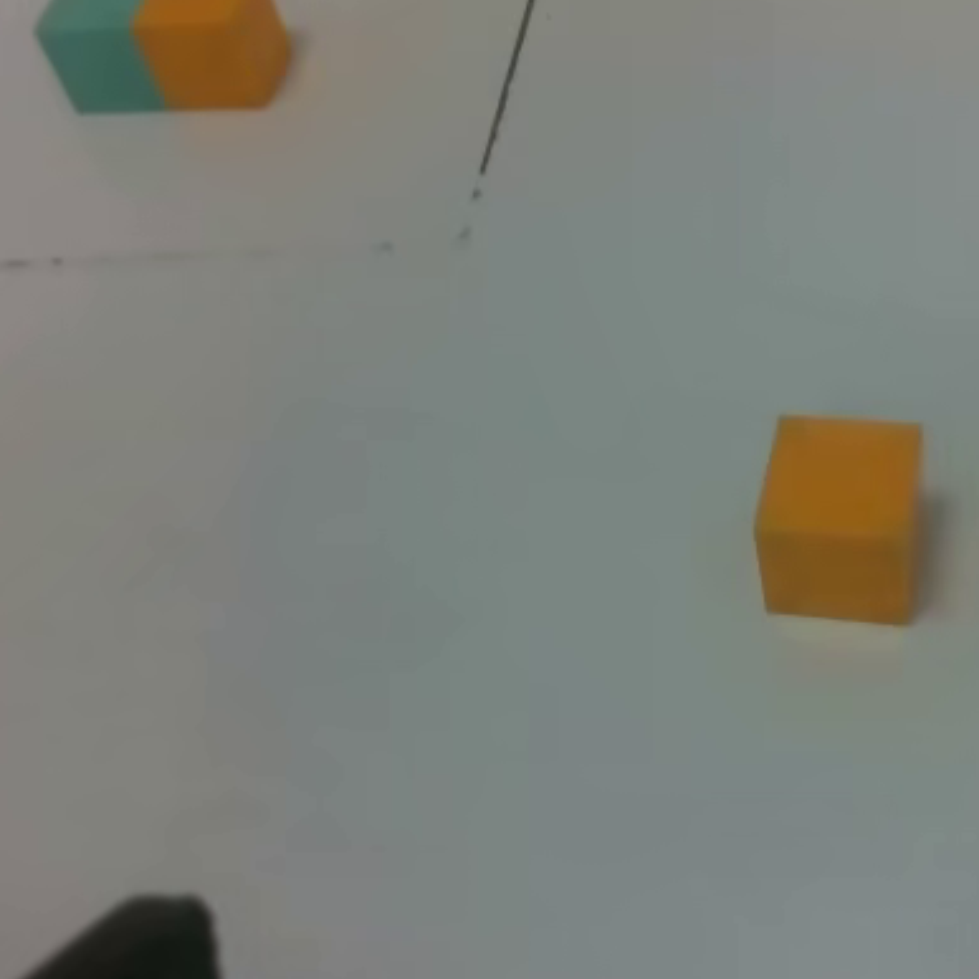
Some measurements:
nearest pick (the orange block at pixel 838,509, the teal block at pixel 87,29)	The orange block
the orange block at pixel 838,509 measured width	4.1 cm
